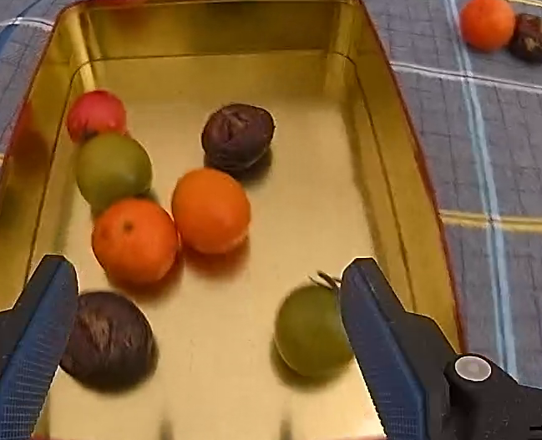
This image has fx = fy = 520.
Question: Judge whether the point at <56, 407> lies more than 8 centimetres away from the camera.
Answer: Yes

Question: Guess how far the point at <348, 177> is from the lens. Round it. Don't use digits.
Answer: Twenty-six centimetres

Question: From the camera's point of view, which is nearer: the point at <230, 358> or the point at <301, 229>?
Answer: The point at <230, 358>

Question: Which is further off, the point at <187, 331> or the point at <479, 153>?
Answer: The point at <479, 153>

Question: Measure the point at <301, 229> to the point at <230, 358>, straight line. Round it. Don't use digits.
Answer: Seven centimetres

Question: What's the distance to the point at <121, 32> from the camera position? Round it. Don't use digits.
Answer: Twenty-eight centimetres

Question: Estimate the real-world distance between the point at <348, 177> and the point at <121, 32>. Round it. Don't use digits.
Answer: Sixteen centimetres

Question: how far away is the point at <187, 331> from the point at <56, 407>
Round it. Don't use digits.
Answer: Seven centimetres

